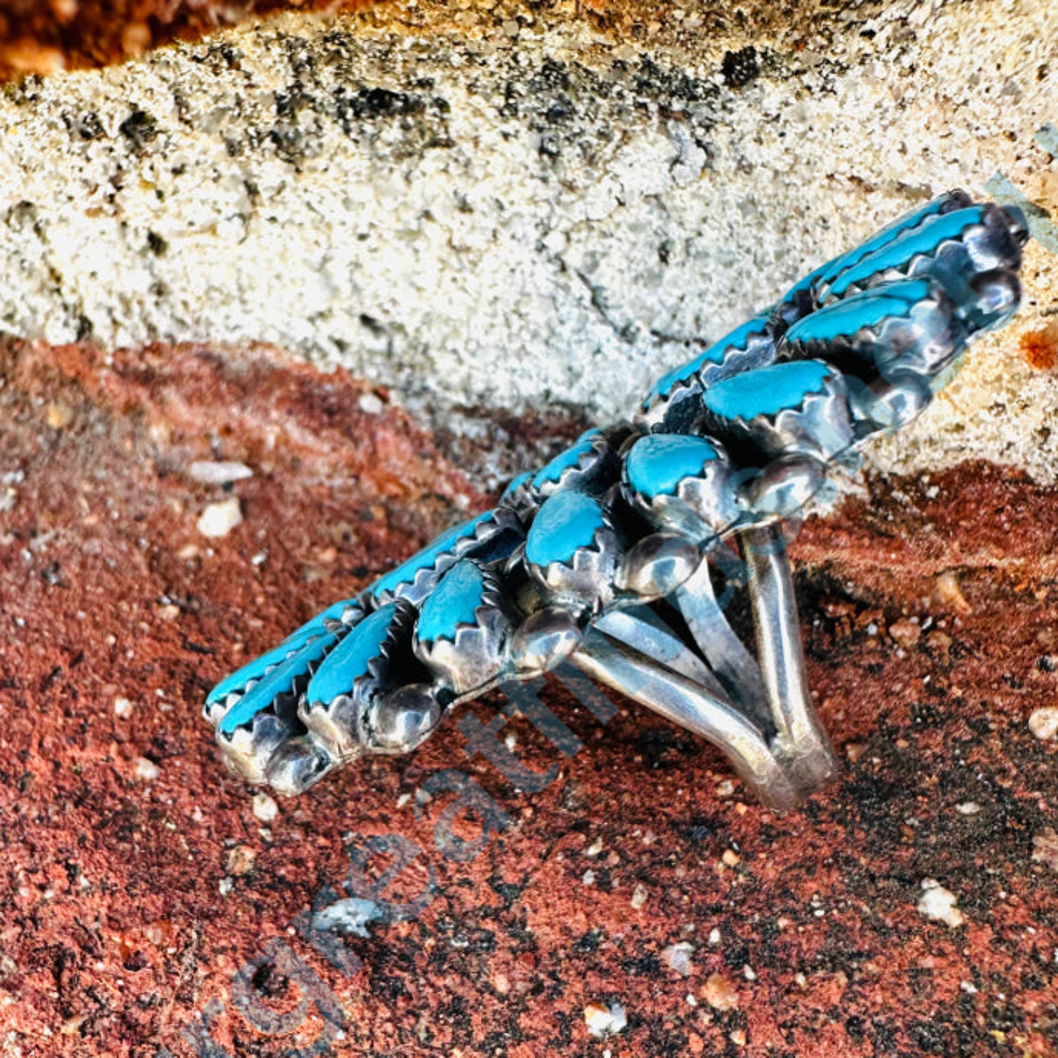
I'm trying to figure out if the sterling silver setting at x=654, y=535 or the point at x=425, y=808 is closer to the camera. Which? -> The sterling silver setting at x=654, y=535.
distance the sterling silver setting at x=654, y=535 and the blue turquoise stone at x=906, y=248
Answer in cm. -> 2.1 cm.
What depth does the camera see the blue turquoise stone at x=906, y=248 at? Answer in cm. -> 8.9 cm.
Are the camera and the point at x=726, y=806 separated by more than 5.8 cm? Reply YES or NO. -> YES.
